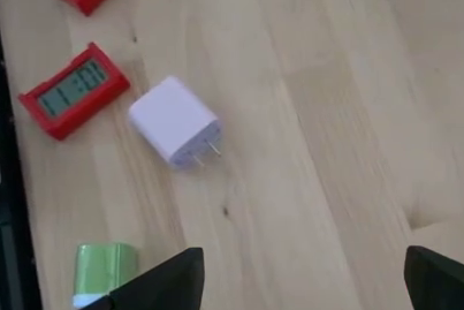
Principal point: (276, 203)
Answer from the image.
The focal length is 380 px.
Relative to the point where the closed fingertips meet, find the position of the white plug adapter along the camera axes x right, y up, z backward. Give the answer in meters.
-0.075, 0.070, -0.120
